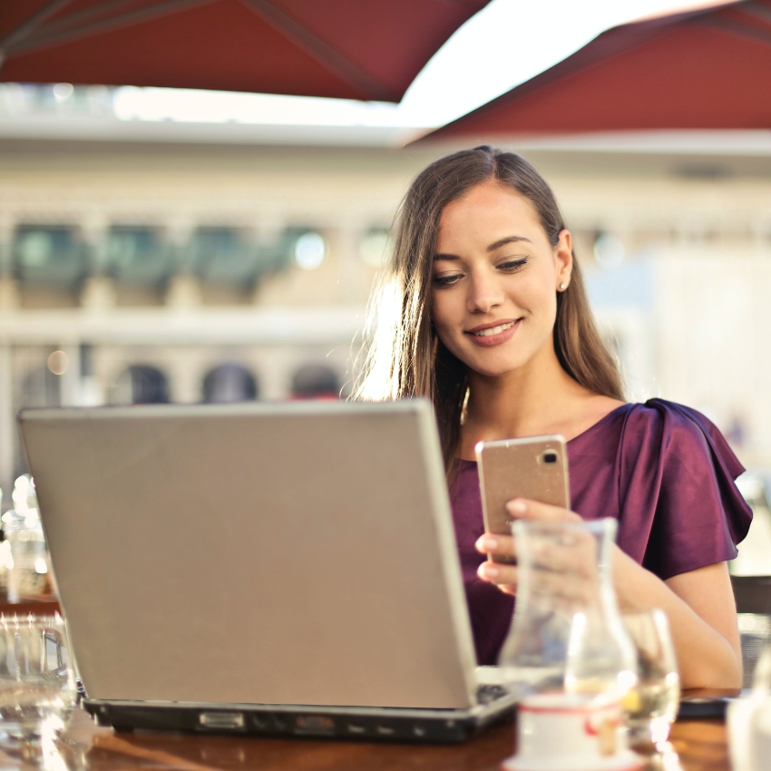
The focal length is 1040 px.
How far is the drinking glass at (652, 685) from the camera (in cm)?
75.8
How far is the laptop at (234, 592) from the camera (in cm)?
78.4
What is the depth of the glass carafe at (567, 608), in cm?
66.0
